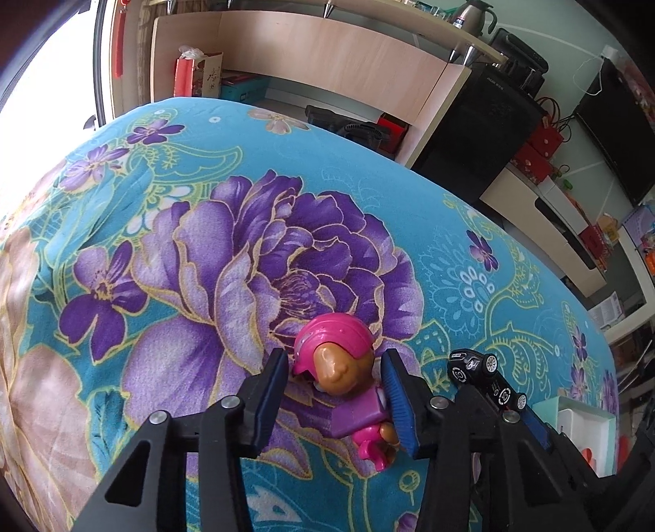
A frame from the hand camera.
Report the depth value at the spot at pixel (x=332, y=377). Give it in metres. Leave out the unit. 0.10
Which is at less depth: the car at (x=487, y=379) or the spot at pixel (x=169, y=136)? car at (x=487, y=379)
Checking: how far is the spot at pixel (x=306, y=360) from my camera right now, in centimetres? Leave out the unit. 11
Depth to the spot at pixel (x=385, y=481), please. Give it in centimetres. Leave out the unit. 10
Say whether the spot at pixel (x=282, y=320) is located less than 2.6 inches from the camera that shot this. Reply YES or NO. NO
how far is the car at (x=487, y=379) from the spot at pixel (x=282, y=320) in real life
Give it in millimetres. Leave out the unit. 125
